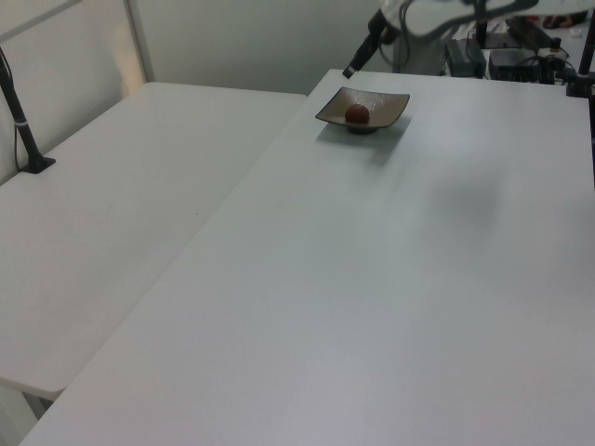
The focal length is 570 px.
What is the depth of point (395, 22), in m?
1.224
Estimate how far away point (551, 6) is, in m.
0.994
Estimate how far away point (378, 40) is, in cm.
127.2
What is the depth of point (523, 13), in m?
1.012
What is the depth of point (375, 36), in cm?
127.0
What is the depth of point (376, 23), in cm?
125.8
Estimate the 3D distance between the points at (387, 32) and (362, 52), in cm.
6.8
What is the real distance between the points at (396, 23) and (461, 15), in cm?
20.4
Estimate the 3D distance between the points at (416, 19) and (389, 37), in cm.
17.8
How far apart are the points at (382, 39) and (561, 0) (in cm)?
39.3
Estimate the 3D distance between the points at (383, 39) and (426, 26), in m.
0.195
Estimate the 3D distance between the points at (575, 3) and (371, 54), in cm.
42.6
